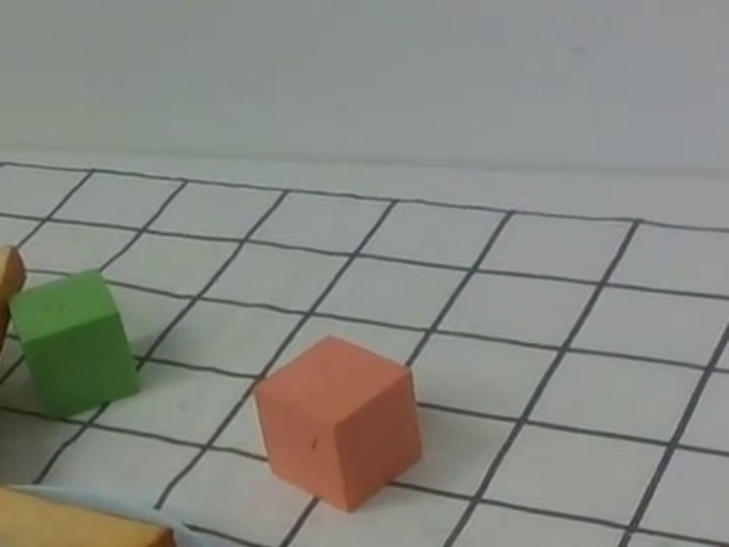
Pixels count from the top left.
Tell me how far into the scene the spot at pixel (700, 103) sits, measured from the camera. [inches] Answer in a sentence.
Answer:
The depth is 24.5 inches.
How far from the camera would you say the spot at pixel (419, 325) is? [inches] Tell me briefly.
Answer:
23.2 inches.
What is the distance between the spot at pixel (386, 81) and the spot at pixel (103, 224), measured point to point? [inches] Tell me briefly.
Answer:
Roughly 5.0 inches.
Judge whether the spot at pixel (386, 81) lies more than 50 inches away from the camera. Return a boolean.
Answer:
False
Need depth of the spot at pixel (678, 300) from the camera. [inches] Tell me briefly.
Answer:
Maybe 22.7 inches.
how far away is the spot at pixel (559, 507) from the camera in this shot
[inches] Answer in a sentence.
Answer:
The depth is 19.6 inches.
How much distance separates the camera from the spot at pixel (689, 138)? [inches] Tell me briefly.
Answer:
24.9 inches from the camera.
